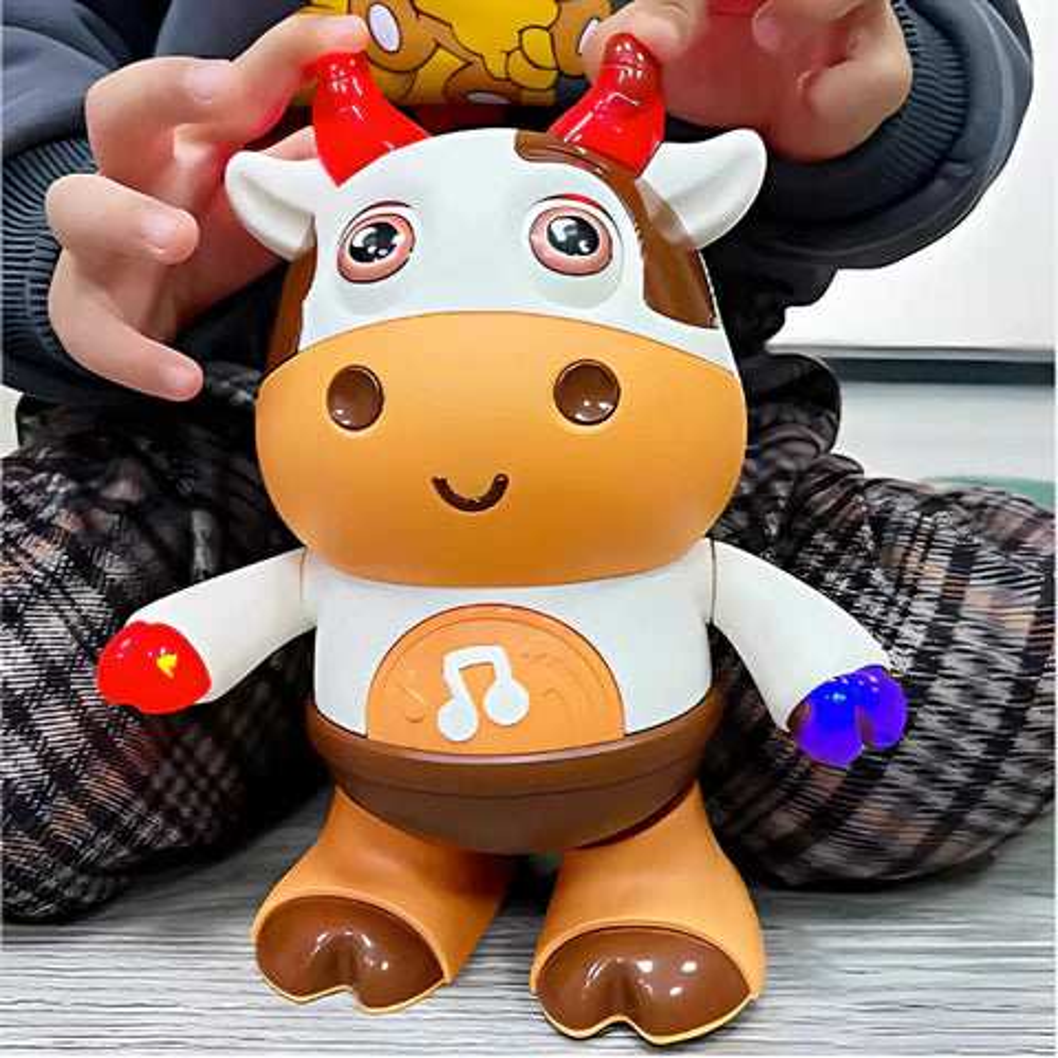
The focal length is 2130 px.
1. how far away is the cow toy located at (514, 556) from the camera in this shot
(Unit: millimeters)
It's 448 millimeters away.
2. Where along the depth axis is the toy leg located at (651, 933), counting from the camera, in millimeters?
467 millimeters or so.
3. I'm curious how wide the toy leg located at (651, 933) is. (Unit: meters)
I'd say 0.05 meters.
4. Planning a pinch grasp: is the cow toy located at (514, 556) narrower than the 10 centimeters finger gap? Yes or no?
No.
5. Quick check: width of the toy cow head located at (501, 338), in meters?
I'd say 0.12 meters.
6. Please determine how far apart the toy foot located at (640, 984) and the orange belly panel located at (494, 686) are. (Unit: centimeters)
They're about 7 centimeters apart.
